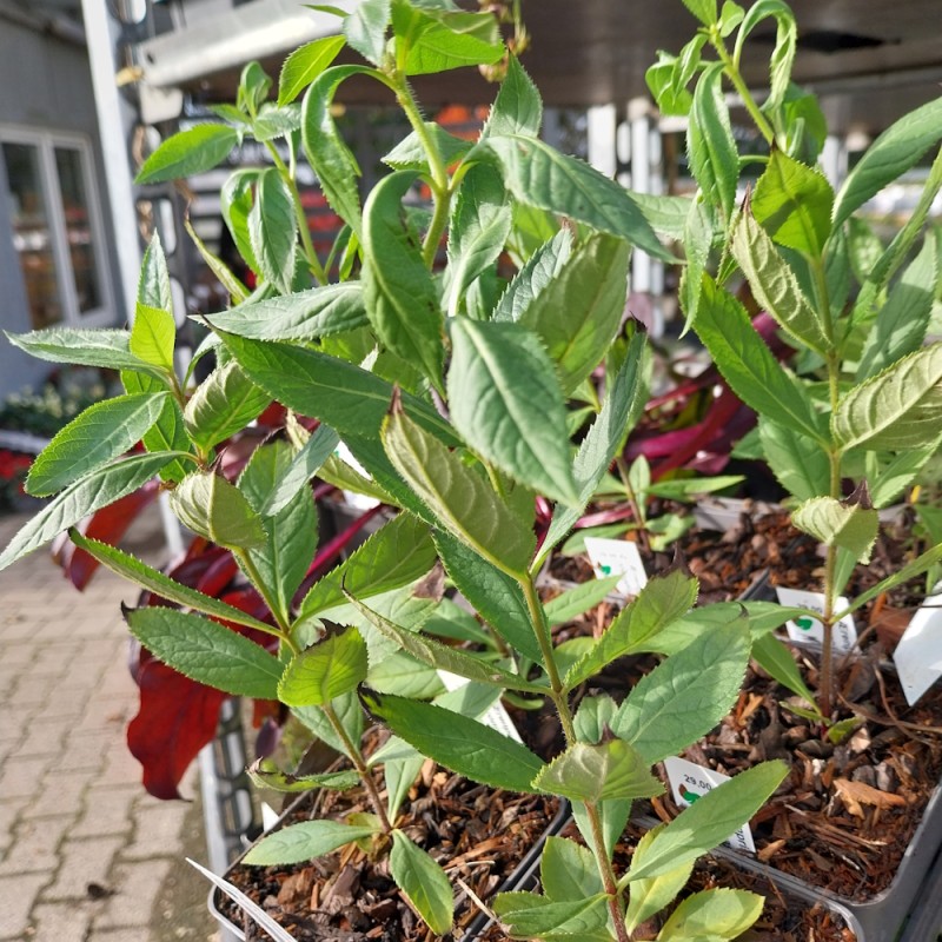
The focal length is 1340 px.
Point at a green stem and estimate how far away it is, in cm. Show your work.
Pixel: (299, 216)
Endpoints: (269, 140), (323, 284)
Size in the image = √((323 - 269)² + (284 - 140)²) = 154 px
Actual size ≈ 7.1 cm
Depth = focal length × actual size / size in the image = 1340 × 7.1 / 154 = 61.8 cm
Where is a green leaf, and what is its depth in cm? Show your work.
Pixel: (329, 389)
Endpoints: (223, 337), (453, 436)
Size in the image = √((453 - 223)² + (436 - 337)²) = 250 px
Actual size ≈ 8.5 cm
Depth = focal length × actual size / size in the image = 1340 × 8.5 / 250 = 45.6 cm
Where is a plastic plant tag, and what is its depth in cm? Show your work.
Pixel: (700, 785)
Endpoints: (669, 757), (755, 851)
Size in the image = √((755 - 669)² + (851 - 757)²) = 127 px
Actual size ≈ 5.6 cm
Depth = focal length × actual size / size in the image = 1340 × 5.6 / 127 = 59.1 cm
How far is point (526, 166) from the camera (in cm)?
42.2
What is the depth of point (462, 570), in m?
0.50
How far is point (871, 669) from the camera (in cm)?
65.4
